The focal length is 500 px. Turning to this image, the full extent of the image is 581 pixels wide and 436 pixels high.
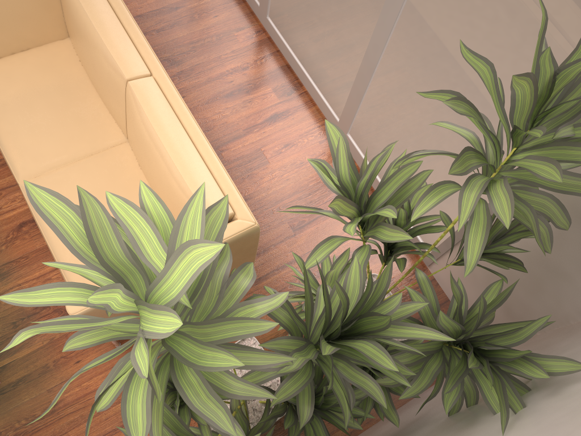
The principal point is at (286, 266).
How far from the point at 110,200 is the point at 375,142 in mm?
2146

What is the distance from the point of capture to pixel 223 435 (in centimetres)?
120

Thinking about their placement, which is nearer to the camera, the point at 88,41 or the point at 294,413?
the point at 294,413

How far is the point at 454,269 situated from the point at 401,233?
144cm

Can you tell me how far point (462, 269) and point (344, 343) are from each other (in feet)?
4.80

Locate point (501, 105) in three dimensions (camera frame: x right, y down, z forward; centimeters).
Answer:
(60, -45, 139)

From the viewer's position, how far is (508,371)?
68.5 inches

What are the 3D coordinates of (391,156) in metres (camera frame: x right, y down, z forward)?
(0.60, -0.63, 2.88)

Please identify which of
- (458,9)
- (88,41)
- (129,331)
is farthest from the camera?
(88,41)

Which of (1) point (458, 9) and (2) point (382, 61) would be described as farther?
(2) point (382, 61)

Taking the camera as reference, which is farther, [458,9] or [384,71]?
[384,71]

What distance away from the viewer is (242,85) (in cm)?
336

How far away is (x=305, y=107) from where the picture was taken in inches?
133

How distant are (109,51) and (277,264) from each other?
1415mm

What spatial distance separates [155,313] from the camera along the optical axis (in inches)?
31.7

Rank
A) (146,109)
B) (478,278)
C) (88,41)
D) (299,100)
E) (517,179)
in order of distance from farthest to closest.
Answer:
(299,100) > (478,278) > (88,41) > (146,109) > (517,179)

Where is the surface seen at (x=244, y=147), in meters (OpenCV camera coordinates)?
(-0.27, -0.76, 3.21)

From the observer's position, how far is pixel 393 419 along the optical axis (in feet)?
6.52

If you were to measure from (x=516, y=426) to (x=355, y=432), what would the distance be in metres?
1.47

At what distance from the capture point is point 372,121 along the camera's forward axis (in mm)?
2880

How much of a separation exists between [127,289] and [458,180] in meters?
1.92

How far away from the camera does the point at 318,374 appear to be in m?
2.10

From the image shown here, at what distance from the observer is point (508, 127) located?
1.42 meters
